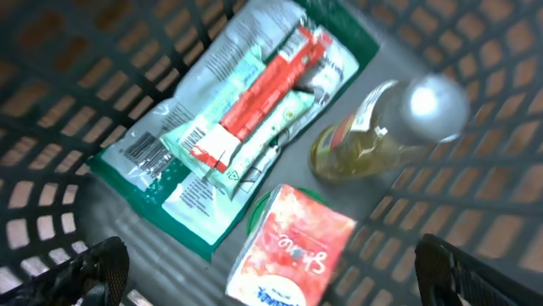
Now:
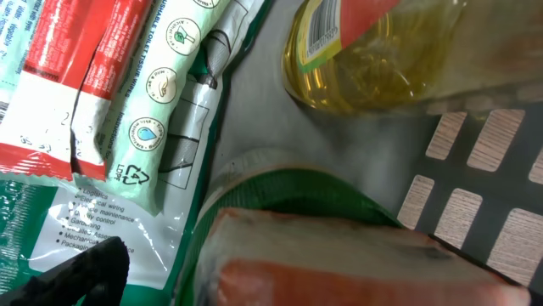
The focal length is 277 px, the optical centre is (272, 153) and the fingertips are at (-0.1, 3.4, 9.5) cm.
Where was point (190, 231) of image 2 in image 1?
[241, 215]
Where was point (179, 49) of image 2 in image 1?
[271, 132]
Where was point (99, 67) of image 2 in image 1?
[243, 130]
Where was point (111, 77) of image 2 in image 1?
[246, 135]
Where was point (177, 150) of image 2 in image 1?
[250, 173]
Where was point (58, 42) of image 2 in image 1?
[233, 118]
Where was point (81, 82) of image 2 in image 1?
[235, 133]
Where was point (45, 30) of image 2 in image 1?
[231, 113]
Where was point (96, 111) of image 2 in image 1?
[236, 145]
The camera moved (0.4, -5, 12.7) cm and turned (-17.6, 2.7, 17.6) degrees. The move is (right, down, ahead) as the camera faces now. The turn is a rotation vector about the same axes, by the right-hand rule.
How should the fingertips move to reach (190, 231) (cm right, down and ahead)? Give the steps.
Match in image 1: (241, 215)
Lens distortion: small
Corrected for the turn = (241, 215) rotated by (17.6, -2.7, -17.6) degrees = (236, 139)
Disparity in y = 139 − 231 = -92 px
Pixels from centre = 139 − 153 = -14 px
Depth = (focal length × move down − pixels from centre × move ahead) ÷ disparity = (277 × (-5) − (-14) × 12.7) ÷ (-92) = (-1385 − (-177.8)) ÷ (-92) = -1207.2 ÷ (-92) = 13.1 cm
Right of the camera = (x − centre x) × depth ÷ focal length = (190 − 272) × 13.1 ÷ 277 = -3.9 cm
Down from the camera = (y − centre y) × depth ÷ focal length = (231 − 153) × 13.1 ÷ 277 = 3.7 cm
From the fingertips = (right, down, depth) − fingertips = (-3.9, 3.7, 13.1) − (-0.1, 3.4, 9.5) = (-3.8, 0.3, 3.6) cm
Between the fingers? no
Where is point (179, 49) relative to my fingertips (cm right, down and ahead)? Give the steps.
Match in image 1: (271, 132)
Lens distortion: small
Corrected for the turn = (271, 132) rotated by (17.6, -2.7, -17.6) degrees = (237, 46)
Disparity in x = 237 − 179 = 58 px
Pixels from centre = 237 − 272 = -35 px
Depth = (focal length × move right − pixels from centre × move ahead) ÷ disparity = (277 × 0.4 − (-35) × 12.7) ÷ 58 = (110.8 − (-444.5)) ÷ 58 = 555.3 ÷ 58 = 9.6 cm
Right of the camera = (x − centre x) × depth ÷ focal length = (179 − 272) × 9.6 ÷ 277 = -3.2 cm
Down from the camera = (y − centre y) × depth ÷ focal length = (49 − 153) × 9.6 ÷ 277 = -3.6 cm
From the fingertips = (right, down, depth) − fingertips = (-3.2, -3.6, 9.6) − (-0.1, 3.4, 9.5) = (-3.1, -7.0, 0.1) cm
Between the fingers? no
